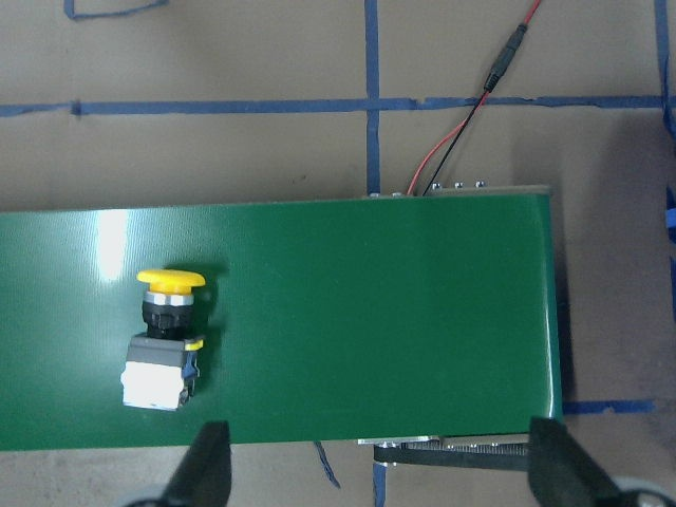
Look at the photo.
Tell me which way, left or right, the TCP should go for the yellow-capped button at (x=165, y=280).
The lateral correction needed for the yellow-capped button at (x=165, y=280) is to the left.
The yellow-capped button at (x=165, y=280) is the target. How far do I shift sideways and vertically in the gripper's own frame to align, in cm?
To center the yellow-capped button at (x=165, y=280) on the tool axis, the gripper moves 12.0 cm left and 2.9 cm up.
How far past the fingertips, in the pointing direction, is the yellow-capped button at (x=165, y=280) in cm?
To be level with the yellow-capped button at (x=165, y=280), the gripper must still advance 14.4 cm.
